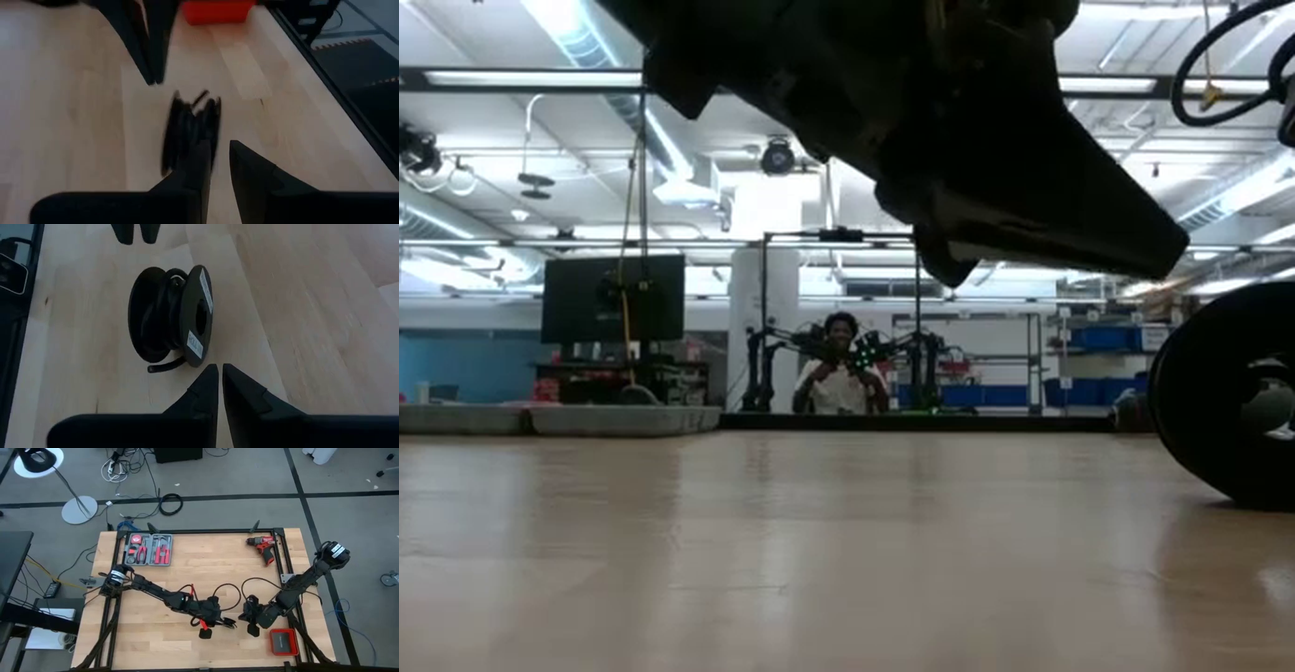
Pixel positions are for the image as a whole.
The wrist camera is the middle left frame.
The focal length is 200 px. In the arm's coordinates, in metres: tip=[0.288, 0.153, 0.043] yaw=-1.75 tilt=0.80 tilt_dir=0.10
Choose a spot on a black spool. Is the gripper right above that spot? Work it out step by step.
Black spool: pixel (171, 317)
Going straight down, the gripper lands at: (232, 384)
Offset right in the picture ≈ -0.023 m
Offset up in the picture ≈ 0.028 m
Picture right, in the arm's axes = (cos(yaw), sin(yaw)) = (cos(-1.75), sin(-1.75)) = (-0.178, -0.984)
Picture up, in the arm's axes = (-sin(yaw), cos(yaw)) = (0.984, -0.178)
Move = offset right * picture right + offset up * picture up = -0.023 * (-0.178, -0.984) + 0.028 * (0.984, -0.178) = (0.032, 0.018) m
Target = tip + move = (0.288, 0.153) + (0.032, 0.018) = (0.320, 0.171) m
Length of the move = sqrt(0.032^2 + 0.018^2) = 0.037 m
Lined up (within 0.02 m)? 0.037 >= 0.02, so no
